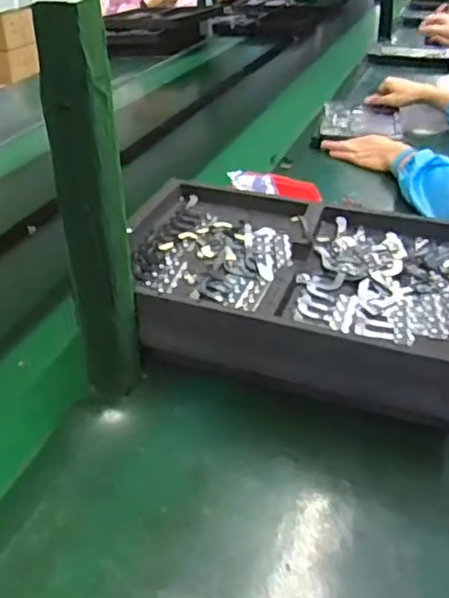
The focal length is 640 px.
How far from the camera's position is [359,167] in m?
1.32

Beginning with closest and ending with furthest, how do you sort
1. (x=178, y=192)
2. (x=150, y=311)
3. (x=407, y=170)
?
(x=150, y=311) → (x=178, y=192) → (x=407, y=170)

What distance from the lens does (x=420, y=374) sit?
1.975 ft

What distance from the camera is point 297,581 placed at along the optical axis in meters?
0.52

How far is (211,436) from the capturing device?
655 millimetres

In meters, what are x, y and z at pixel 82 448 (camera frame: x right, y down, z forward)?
(-0.142, 0.148, 0.637)

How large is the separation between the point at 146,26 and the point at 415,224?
1.93 m

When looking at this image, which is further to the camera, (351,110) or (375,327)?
(351,110)

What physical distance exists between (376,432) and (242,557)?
7.11 inches

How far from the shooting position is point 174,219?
0.87m

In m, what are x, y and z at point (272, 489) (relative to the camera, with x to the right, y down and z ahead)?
(0.043, 0.173, 0.602)

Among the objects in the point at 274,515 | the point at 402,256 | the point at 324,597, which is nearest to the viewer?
the point at 324,597

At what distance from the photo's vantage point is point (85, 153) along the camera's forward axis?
536mm

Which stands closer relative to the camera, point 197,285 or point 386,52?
point 197,285

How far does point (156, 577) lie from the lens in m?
0.52

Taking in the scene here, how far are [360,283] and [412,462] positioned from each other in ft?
0.69

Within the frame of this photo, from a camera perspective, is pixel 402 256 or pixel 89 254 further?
pixel 402 256

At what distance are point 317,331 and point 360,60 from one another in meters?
1.85

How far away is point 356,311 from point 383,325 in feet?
0.10

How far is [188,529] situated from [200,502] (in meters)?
0.03

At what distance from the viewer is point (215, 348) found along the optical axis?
0.67 meters

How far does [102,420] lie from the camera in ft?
2.20

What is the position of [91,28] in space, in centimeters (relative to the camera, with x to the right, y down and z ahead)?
(-10.7, -21.9, 49.1)
